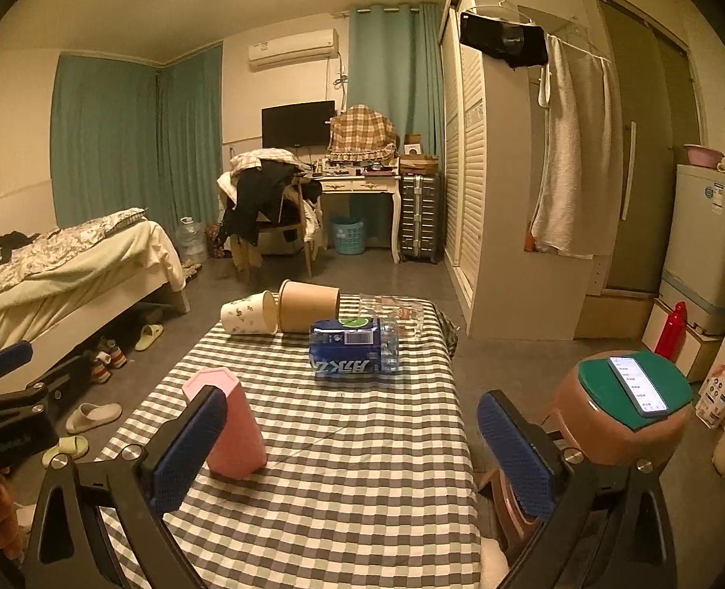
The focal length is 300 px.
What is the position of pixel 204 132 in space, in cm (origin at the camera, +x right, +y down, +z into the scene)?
(-177.1, -184.8, 271.4)

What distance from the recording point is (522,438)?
76mm

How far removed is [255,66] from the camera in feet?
7.481

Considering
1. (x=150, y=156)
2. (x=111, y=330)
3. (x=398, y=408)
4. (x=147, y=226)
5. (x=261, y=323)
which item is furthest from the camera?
(x=150, y=156)

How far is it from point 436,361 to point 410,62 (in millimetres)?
2793

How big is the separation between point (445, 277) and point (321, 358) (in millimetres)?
1936

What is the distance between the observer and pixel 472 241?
1.634 m

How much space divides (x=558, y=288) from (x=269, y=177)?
5.373 ft

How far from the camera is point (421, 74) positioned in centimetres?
215.1

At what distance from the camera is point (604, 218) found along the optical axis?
39.99 inches

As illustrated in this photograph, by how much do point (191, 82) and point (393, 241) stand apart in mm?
3037

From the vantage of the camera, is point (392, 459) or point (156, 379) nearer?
point (392, 459)

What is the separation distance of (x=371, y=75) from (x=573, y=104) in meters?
2.017

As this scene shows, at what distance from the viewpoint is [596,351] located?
3.932 ft

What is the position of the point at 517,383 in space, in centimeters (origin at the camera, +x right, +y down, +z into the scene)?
(62.8, 35.4, 106.8)

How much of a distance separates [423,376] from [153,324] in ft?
5.488

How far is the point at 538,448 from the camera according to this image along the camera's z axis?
2.69 inches

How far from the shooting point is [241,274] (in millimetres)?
2288

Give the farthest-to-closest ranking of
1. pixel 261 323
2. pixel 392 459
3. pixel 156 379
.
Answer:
pixel 156 379
pixel 261 323
pixel 392 459

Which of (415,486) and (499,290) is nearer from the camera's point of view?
(415,486)

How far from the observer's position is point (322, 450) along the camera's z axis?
10.71 inches

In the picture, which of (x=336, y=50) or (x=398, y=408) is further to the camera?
(x=336, y=50)

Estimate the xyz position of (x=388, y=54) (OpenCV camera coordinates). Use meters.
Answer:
(0.256, -2.190, 2.102)
